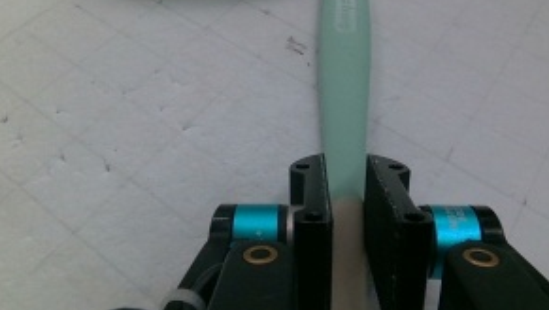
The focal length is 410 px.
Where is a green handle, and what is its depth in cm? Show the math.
Pixel: (342, 76)
Edge pixels: (319, 78), (368, 78)
Span in the image = 368 - 319 = 49 px
True span ≈ 1.5 cm
Depth = focal length * true span / span in the image = 410 * 1.5 / 49 = 12.6 cm
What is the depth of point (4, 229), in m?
0.107
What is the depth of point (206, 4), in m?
0.153
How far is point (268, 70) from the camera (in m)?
0.137
